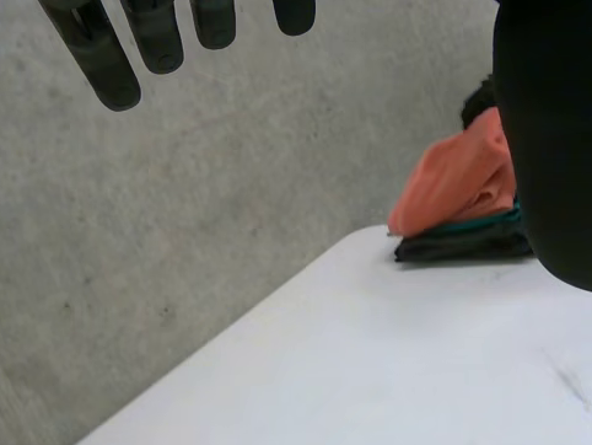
Operator: The point at column 464, row 4 vs the point at column 482, row 189: how much deeper into the scene is the first?
Robot: 901 millimeters.
Operator: The point at column 247, row 139 vs the point at column 501, row 164: how much deeper into the scene is the first?
Robot: 253 millimeters.
Operator: The point at column 257, row 140 vs the point at column 7, row 252: how much deeper into the scene is the first?
Robot: 280 millimeters.
Operator: How far does the camera sit from the orange towel near column 459, row 178?
Robot: 602 millimeters.
Operator: Work out how far the point at column 50, row 429 is from the camera's viewpoint.
Robot: 572 millimeters.
Operator: Checking: how far is the point at column 464, row 4 from the orange towel near column 459, row 178?
Robot: 1132 millimeters.
